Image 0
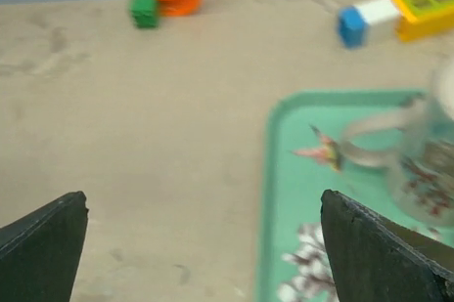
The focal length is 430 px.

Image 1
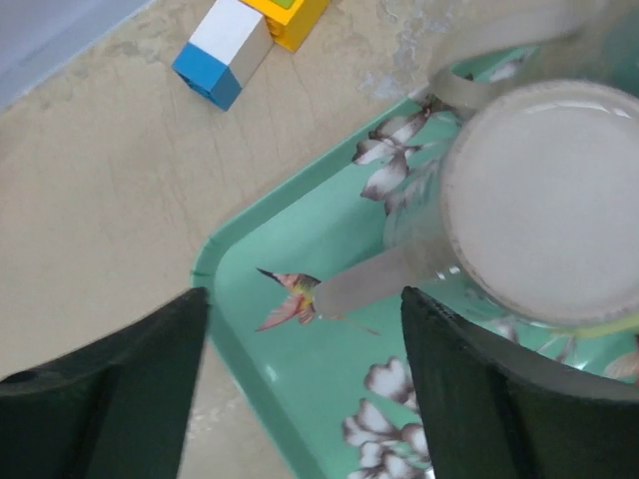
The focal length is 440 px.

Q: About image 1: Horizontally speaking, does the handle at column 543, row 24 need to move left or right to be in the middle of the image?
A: left
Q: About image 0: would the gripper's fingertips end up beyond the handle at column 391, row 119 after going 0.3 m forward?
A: yes
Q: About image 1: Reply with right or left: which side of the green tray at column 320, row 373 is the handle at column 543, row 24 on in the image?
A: right
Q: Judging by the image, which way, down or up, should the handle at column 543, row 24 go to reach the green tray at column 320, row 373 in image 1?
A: down
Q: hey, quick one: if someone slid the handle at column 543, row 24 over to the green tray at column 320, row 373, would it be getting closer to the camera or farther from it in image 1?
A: farther
